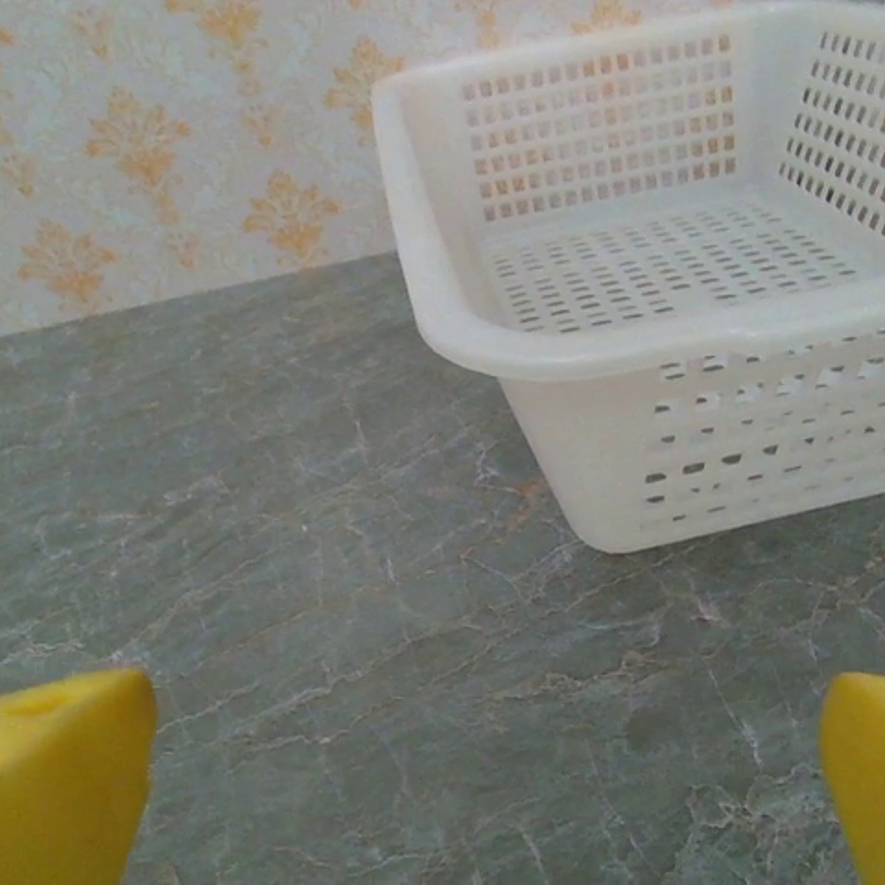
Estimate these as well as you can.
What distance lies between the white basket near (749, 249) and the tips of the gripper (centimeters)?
About 35.6 cm from the white basket near (749, 249).

